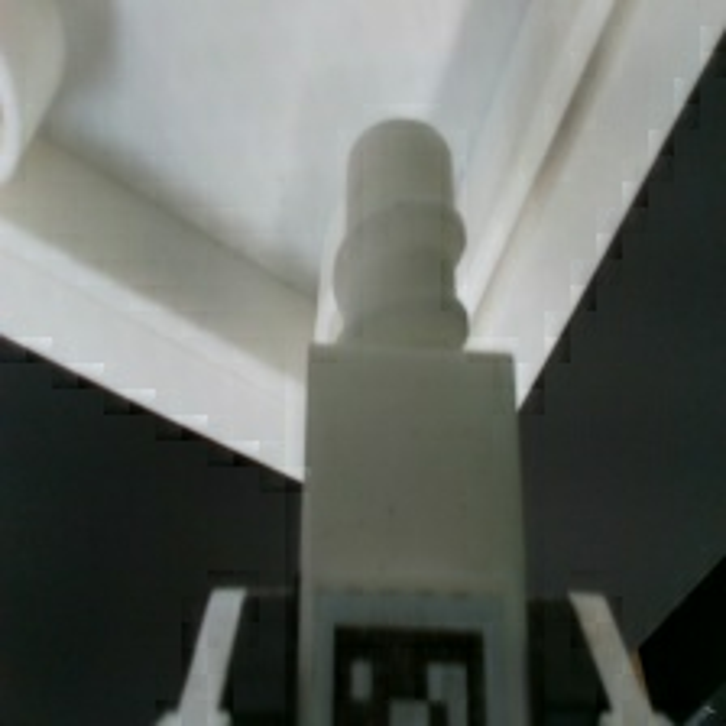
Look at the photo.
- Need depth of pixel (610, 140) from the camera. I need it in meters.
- roughly 0.13 m
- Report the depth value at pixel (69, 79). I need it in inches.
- roughly 6 in
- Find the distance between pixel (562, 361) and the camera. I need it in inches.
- roughly 8 in
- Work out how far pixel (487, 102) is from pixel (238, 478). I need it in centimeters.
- roughly 14 cm
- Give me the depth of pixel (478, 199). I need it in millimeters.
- roughly 156 mm
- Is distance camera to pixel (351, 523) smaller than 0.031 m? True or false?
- false
